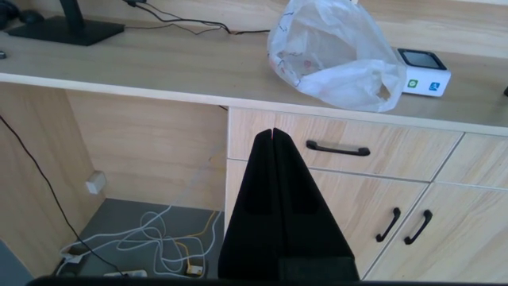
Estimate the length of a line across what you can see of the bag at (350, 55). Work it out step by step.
Actual span ≈ 27.3 cm
Endpoints: (276, 24), (405, 78)
Span in the image = sqrt((405 - 276)^2 + (78 - 24)^2) = 140 px
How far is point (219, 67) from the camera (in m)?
0.599
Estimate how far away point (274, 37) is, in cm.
51.5
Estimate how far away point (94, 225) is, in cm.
136.6
